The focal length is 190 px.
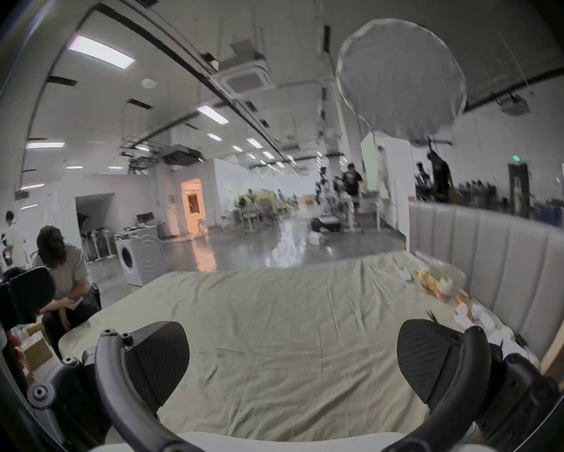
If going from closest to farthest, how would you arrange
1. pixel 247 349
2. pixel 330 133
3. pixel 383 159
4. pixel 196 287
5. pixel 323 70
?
pixel 247 349 < pixel 196 287 < pixel 383 159 < pixel 323 70 < pixel 330 133

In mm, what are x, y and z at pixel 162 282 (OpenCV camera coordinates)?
(-907, 414, 1188)

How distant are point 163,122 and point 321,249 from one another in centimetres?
758.2

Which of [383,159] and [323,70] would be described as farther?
[323,70]

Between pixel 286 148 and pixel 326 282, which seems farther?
pixel 286 148

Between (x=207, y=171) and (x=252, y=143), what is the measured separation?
222.0 centimetres

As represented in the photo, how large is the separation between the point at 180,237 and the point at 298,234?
492.6cm

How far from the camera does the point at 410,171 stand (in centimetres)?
224.0

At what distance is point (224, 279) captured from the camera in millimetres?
1149

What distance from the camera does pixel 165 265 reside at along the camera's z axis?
8.843 feet

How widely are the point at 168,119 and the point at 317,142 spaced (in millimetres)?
6214

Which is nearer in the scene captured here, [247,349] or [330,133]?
[247,349]

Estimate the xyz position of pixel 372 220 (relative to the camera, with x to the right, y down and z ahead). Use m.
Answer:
(2.426, -0.152, 4.659)

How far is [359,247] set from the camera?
2.849 metres

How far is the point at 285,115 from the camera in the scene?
7208mm

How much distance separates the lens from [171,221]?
22.572 feet

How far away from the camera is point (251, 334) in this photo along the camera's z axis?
596 millimetres

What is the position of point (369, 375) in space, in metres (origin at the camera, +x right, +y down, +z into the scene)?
(0.222, 0.385, 0.343)

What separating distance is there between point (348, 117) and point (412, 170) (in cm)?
421.5

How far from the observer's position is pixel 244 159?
7655 mm

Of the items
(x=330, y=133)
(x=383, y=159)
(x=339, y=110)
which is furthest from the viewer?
(x=330, y=133)

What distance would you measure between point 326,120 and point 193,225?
6904 mm

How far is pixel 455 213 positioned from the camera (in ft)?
1.906
